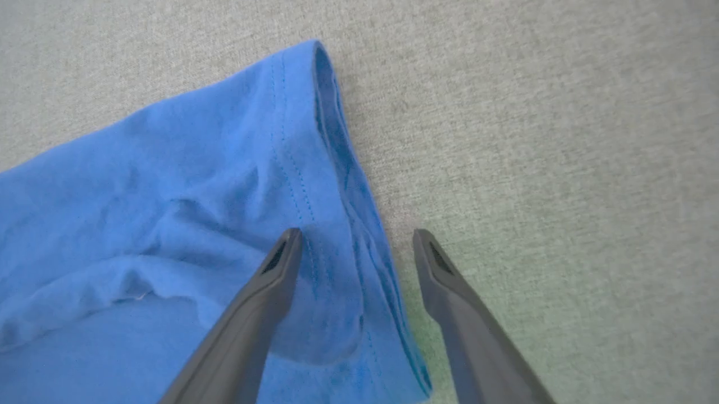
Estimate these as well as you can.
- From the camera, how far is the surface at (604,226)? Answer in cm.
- 9.3 cm
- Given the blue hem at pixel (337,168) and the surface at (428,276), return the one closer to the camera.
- The surface at (428,276)
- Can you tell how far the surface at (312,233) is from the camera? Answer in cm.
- 10.3 cm
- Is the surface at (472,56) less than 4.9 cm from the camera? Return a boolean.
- False
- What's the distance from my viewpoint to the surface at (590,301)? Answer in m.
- 0.094 m
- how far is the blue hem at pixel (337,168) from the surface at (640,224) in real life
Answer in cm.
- 10.8 cm
